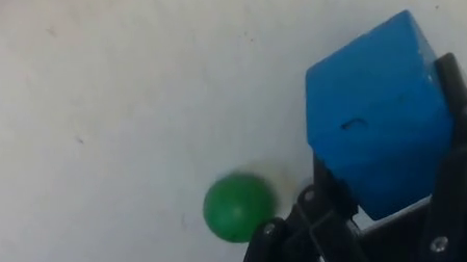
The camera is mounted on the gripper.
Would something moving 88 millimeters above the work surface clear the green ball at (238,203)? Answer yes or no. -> Yes
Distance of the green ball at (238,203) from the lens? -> About 375 millimeters
